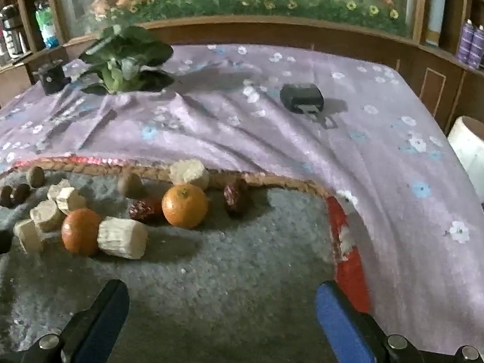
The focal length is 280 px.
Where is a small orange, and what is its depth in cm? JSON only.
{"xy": [185, 204], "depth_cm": 19.5}
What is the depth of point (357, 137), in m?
0.28
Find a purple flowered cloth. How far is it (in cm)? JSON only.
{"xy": [418, 226], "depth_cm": 19.5}
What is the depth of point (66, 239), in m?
0.18
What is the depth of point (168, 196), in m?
0.20
